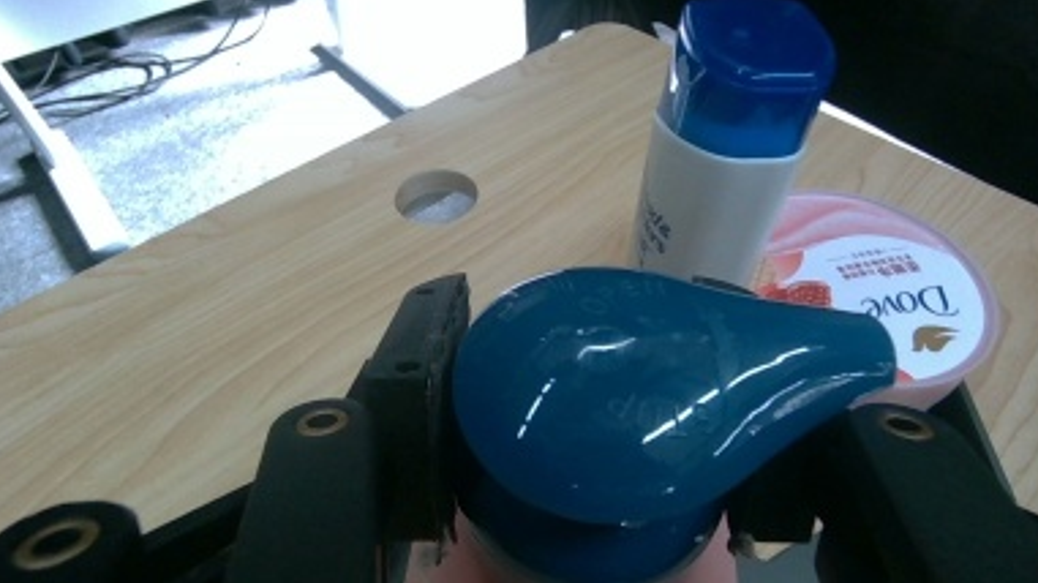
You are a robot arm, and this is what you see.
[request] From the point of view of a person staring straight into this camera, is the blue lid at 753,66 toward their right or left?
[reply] left
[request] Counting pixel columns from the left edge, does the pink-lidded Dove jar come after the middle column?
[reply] yes
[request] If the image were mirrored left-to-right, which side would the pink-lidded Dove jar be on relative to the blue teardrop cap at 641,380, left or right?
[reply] left
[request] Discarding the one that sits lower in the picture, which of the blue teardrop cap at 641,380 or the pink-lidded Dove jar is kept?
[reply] the pink-lidded Dove jar
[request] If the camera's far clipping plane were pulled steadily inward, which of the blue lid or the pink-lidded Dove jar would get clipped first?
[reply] the pink-lidded Dove jar
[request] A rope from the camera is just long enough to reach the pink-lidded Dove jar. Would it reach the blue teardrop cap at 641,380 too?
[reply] yes
